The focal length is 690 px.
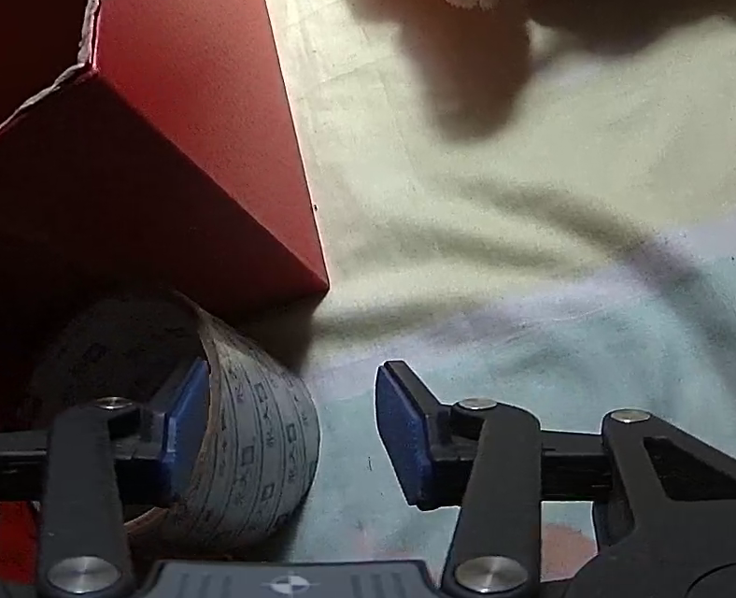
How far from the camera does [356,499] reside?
0.719 feet

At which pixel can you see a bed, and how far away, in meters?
[618,177], 0.223 meters

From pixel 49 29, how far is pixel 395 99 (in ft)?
0.643

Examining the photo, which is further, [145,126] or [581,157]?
[581,157]

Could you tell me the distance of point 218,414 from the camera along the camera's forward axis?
0.176m

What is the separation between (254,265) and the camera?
23.1 centimetres

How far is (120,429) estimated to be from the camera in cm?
9.8

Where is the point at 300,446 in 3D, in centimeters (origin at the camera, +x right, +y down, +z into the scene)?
(-2.1, 4.7, 21.8)

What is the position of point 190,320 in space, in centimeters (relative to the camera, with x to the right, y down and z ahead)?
(-5.3, 0.7, 20.4)

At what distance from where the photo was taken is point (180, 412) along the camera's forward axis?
11.0cm

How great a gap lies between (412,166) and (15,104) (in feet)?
0.817

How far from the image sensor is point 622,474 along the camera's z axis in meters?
0.082

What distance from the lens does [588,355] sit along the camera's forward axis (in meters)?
0.207

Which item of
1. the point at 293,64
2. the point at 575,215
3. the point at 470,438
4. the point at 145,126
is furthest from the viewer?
the point at 293,64

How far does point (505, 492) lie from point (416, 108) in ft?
0.700

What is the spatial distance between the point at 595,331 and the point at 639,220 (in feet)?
0.129

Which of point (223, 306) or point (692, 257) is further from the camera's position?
point (223, 306)

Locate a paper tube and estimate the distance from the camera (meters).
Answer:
[235, 439], 0.185 meters

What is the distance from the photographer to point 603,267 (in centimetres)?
21.5
